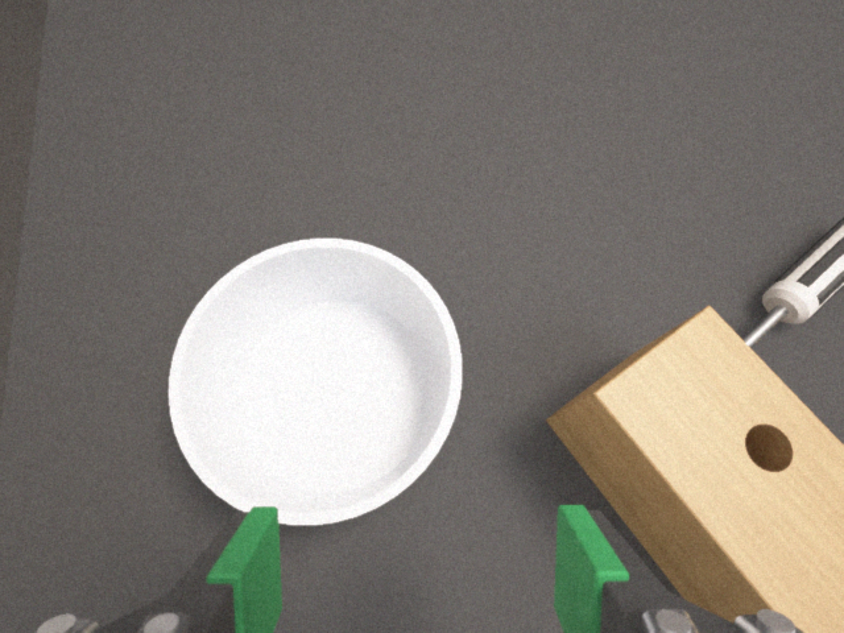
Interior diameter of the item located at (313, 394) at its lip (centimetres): 10.3
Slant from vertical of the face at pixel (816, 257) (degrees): 39
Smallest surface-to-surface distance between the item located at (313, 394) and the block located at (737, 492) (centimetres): 4.4
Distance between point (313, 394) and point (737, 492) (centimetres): 16.9
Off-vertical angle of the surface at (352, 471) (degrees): 90
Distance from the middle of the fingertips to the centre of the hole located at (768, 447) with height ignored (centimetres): 11.7
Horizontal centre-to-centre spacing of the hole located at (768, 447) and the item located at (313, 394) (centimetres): 15.6
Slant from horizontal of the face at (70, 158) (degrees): 0
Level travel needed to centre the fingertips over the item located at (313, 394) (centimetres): 7.0
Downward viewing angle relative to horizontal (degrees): 70
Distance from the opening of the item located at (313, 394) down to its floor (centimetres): 4.5
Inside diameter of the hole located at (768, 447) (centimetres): 1.5
